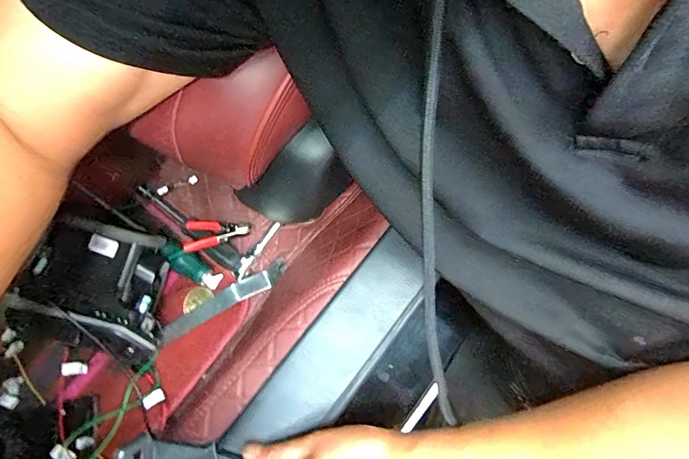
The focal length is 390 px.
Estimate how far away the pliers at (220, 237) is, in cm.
45.9
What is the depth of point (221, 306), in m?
0.443
